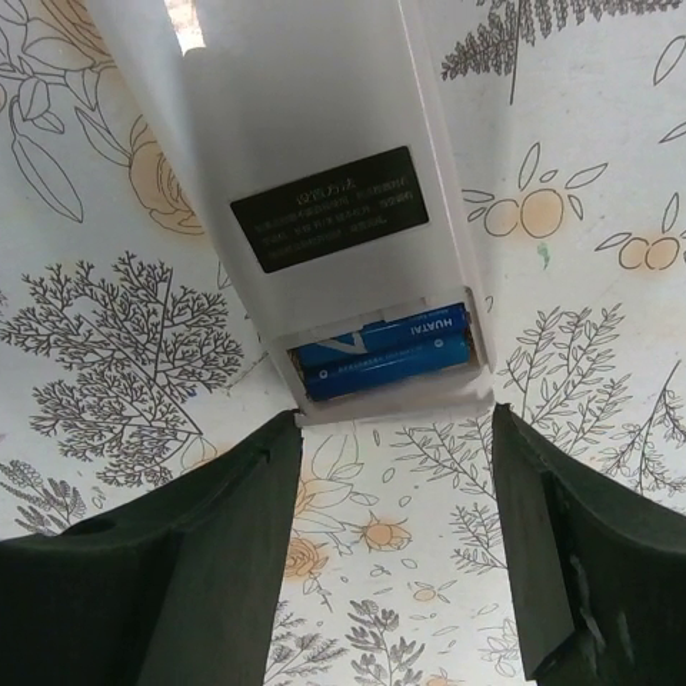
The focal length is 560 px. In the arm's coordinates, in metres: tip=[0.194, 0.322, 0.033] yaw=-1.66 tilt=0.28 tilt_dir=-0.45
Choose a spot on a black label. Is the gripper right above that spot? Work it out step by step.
Black label: at (362, 200)
Where the gripper would land: (396, 421)
Error right in the image ≈ -0.006 m
Error up in the image ≈ 0.061 m
Image right, in the arm's axes = (cos(yaw), sin(yaw)) = (cos(-1.66), sin(-1.66)) = (-0.089, -0.996)
Image up, in the arm's axes = (-sin(yaw), cos(yaw)) = (0.996, -0.089)
Move = error right * image right + error up * image up = -0.006 * (-0.089, -0.996) + 0.061 * (0.996, -0.089) = (0.061, 0.001) m
Target = tip + move = (0.194, 0.322) + (0.061, 0.001) = (0.255, 0.323) m
Length of the move = sqrt(0.061^2 + 0.001^2) = 0.061 m
Lined up (within 0.02 m)? 0.061 >= 0.02, so no
